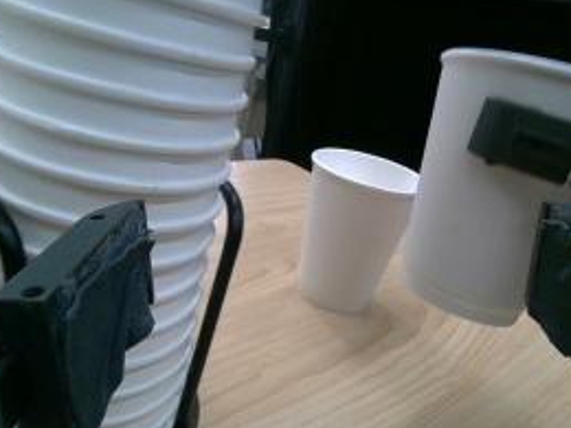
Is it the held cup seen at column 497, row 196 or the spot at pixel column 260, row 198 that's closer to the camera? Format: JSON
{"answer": "held cup seen at column 497, row 196"}
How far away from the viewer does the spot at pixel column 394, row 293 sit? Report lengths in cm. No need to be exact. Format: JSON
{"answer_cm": 42}
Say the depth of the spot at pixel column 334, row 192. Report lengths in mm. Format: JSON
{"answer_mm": 332}
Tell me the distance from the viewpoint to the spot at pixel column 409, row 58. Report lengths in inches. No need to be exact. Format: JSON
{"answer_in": 51}
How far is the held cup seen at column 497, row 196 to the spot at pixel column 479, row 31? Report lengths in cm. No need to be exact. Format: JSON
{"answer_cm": 110}
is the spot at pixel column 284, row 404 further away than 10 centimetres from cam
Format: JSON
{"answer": true}
